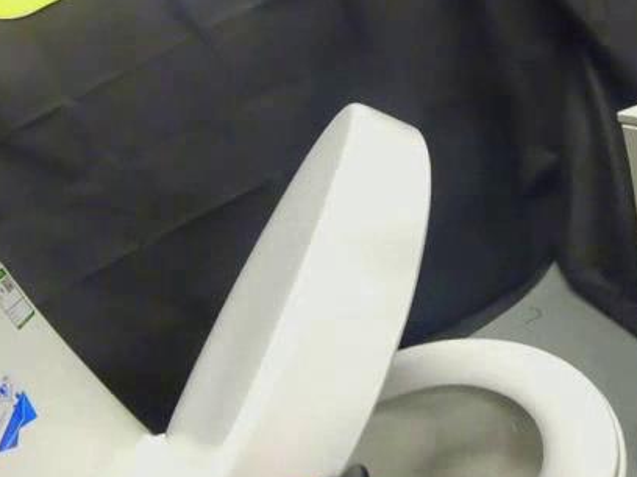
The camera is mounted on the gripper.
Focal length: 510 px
**Question:** Could you figure out which of the point at (30,401) and the point at (480,231) is farther away?
Options: the point at (480,231) | the point at (30,401)
**Answer:** the point at (480,231)

**Question:** how far away is the point at (348,13) from the camera in this shot
Options: 99 centimetres | 217 centimetres | 45 centimetres
**Answer:** 99 centimetres

**Question:** What distance separates the point at (30,401) from the point at (405,91)?
Options: 20 centimetres | 95 centimetres | 44 centimetres | 9 centimetres
**Answer:** 95 centimetres

